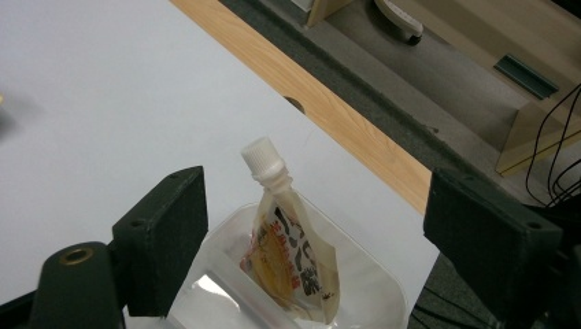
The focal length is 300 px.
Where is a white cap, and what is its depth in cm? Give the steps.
Pixel: (265, 162)
Opposite edges: (254, 141), (272, 177)
Size in pixels = sqrt((272 - 254)^2 + (177 - 141)^2) = 40 px
True size: about 2.0 cm
Depth = focal length * true size / size in pixels = 300 * 2.0 / 40 = 15.0 cm
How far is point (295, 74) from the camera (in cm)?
44.9
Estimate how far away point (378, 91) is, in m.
1.42
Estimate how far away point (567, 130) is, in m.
1.11
